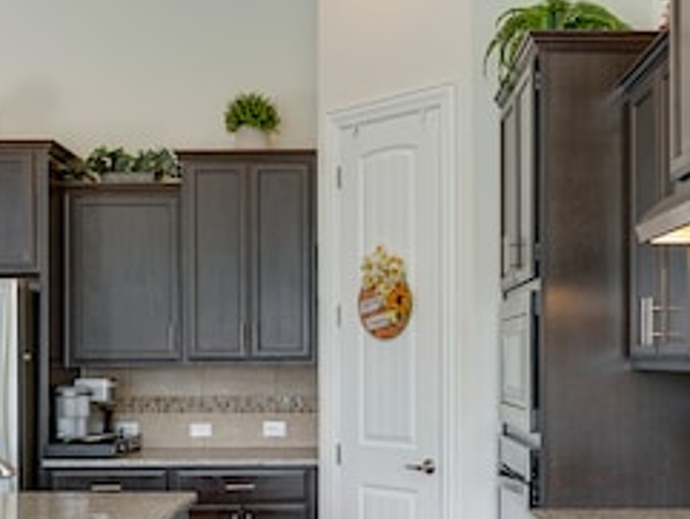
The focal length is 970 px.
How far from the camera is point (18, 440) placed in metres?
4.54

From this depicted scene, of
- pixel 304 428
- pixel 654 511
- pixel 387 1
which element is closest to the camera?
pixel 654 511

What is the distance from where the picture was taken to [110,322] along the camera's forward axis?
5093mm

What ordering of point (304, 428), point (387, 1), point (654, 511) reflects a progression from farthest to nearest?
point (304, 428)
point (387, 1)
point (654, 511)

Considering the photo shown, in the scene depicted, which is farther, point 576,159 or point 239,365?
point 239,365

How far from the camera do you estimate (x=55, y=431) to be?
4927 millimetres

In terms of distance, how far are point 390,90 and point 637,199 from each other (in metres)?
1.55

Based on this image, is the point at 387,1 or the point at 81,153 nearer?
the point at 387,1

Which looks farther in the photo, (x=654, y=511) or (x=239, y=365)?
(x=239, y=365)

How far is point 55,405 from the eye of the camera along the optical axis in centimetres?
498

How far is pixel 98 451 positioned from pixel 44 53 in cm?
230

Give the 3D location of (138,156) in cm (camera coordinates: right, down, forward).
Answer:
(-109, -53, 532)

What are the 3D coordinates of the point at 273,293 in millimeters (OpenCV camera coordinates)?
(-360, 186, 5005)

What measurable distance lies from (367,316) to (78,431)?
1690 millimetres

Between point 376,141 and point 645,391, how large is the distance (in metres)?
1.80

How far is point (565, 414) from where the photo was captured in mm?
3107

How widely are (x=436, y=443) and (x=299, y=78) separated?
247cm

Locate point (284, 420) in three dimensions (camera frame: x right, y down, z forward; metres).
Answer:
(-0.33, 0.89, 5.33)

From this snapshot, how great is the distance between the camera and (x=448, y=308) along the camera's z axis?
4.01 meters

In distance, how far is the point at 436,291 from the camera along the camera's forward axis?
4.07 meters

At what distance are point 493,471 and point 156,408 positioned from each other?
2.23 metres

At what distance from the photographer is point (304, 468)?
467cm

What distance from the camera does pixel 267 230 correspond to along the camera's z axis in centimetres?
503
